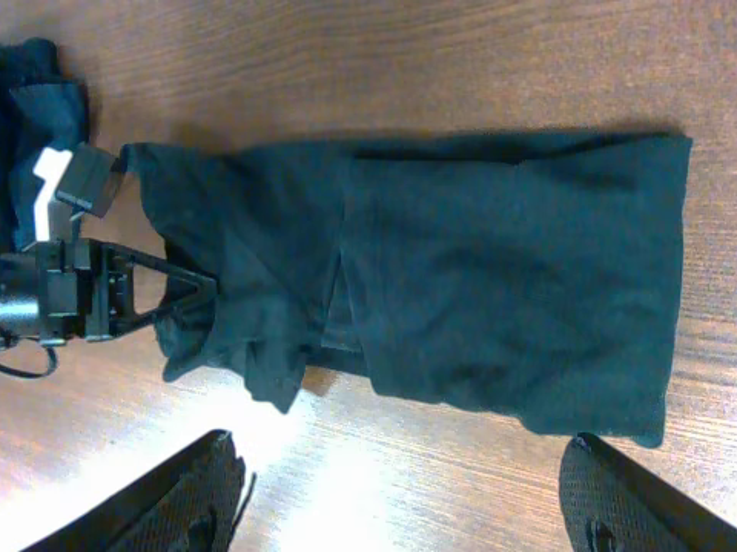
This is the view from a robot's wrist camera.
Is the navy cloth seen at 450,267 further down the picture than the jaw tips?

No

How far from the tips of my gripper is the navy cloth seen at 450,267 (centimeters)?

About 17.6 centimeters

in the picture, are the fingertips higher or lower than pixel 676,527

Higher

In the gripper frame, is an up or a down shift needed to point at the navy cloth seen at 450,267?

Down

